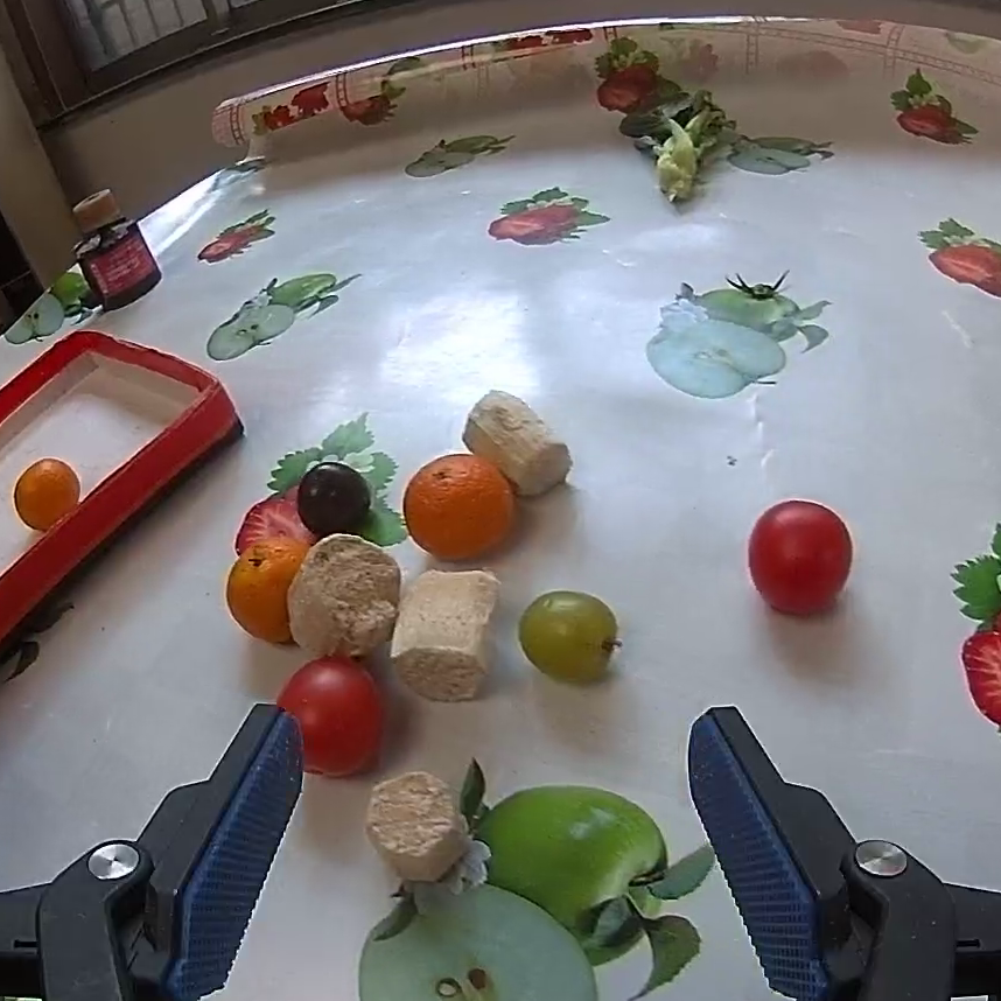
Question: Judging from the image, how far is the red tomato seen at x=799, y=551 from the dark fruit seen at x=333, y=498?
Answer: roughly 6.2 in

Question: What gripper opening do I need for the green grape seen at x=566, y=630?
Answer: roughly 1.1 in

